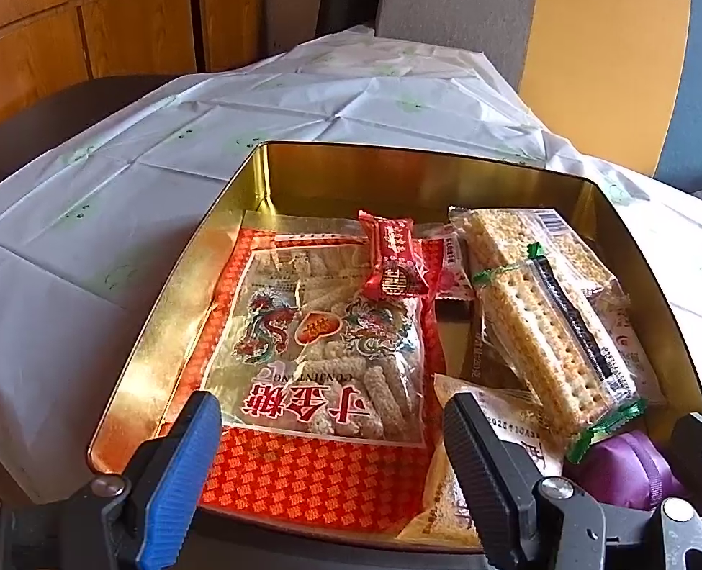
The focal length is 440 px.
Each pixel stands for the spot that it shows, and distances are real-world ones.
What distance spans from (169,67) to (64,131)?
1.968 ft

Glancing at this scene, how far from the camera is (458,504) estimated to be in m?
0.15

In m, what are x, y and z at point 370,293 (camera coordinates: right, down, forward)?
(0.011, 0.005, 0.243)

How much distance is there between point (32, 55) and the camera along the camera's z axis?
0.61m

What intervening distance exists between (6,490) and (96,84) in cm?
76.1

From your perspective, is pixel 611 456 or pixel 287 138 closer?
pixel 611 456

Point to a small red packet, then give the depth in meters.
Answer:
(392,258), 0.248 meters

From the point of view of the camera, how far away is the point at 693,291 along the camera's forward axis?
0.994 feet

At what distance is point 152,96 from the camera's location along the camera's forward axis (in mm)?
562

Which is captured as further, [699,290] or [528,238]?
[699,290]

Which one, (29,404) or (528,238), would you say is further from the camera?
(528,238)

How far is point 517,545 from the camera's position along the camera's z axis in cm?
6.6

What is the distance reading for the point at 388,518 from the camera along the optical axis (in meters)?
0.17

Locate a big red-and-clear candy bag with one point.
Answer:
(327, 353)

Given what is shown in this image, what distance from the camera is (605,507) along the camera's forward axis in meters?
0.07

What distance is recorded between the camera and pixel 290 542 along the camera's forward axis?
0.17 metres

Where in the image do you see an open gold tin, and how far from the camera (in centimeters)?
[405,170], 33.2 centimeters

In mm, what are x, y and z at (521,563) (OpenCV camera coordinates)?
(30, 49, 62)

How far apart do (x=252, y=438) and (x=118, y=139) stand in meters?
0.43

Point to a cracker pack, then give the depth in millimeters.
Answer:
(543, 332), 196 millimeters

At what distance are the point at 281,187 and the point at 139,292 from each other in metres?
0.14
